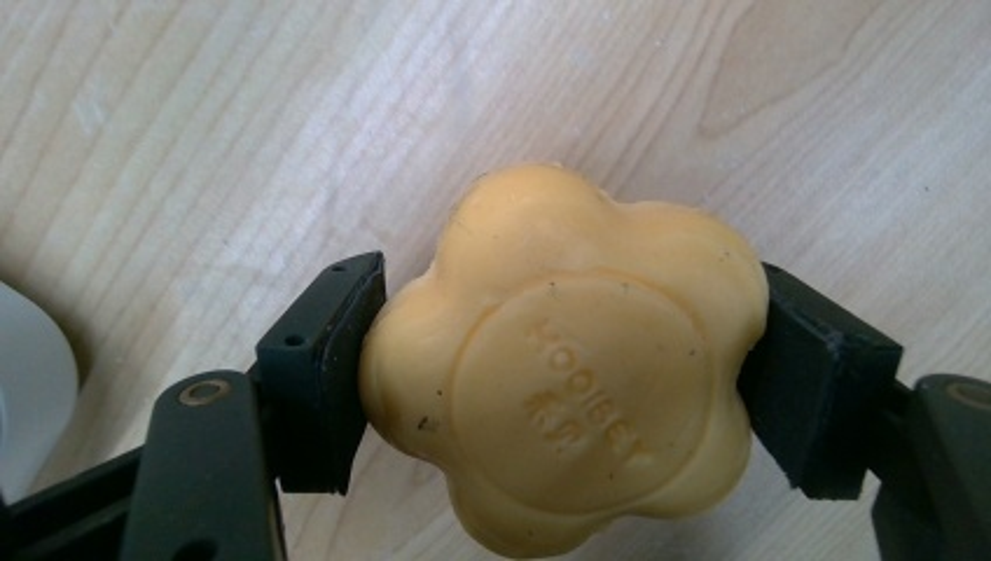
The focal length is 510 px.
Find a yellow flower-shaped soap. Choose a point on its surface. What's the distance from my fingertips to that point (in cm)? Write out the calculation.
Where the fingertips would meet: pixel (539, 314), depth ≈ 11.4 cm
Yellow flower-shaped soap: pixel (552, 358), depth ≈ 6.6 cm
Ahead = object depth - fingertip depth = 6.6 - 11.4 = -4.8 cm
Right of the fingertips ≈ -0.2 cm
Down from the fingertips ≈ 0.3 cm
Straight-line distance = sqrt(ahead^2 + right^2 + down^2) = sqrt((-4.8)^2 + (-0.2)^2 + 0.3^2) = 4.8 cm
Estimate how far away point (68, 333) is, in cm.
12.5
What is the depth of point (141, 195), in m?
0.119
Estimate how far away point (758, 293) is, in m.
0.072
